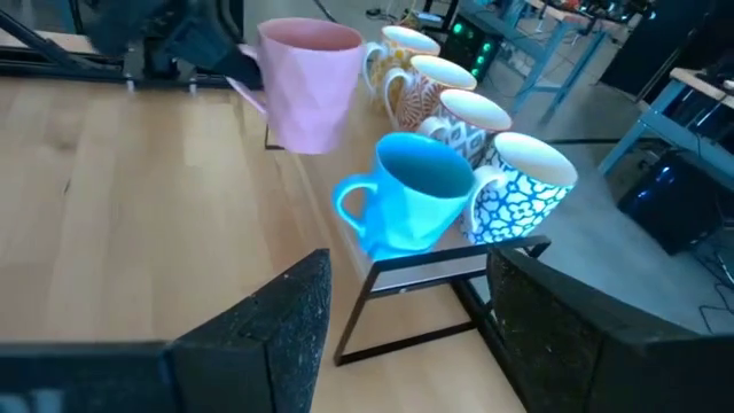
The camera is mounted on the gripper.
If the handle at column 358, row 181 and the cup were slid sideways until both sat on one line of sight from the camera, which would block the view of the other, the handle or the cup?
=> the handle
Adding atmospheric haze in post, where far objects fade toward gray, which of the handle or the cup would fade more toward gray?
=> the cup
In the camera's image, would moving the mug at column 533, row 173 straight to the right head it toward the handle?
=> no
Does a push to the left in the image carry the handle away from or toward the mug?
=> away from
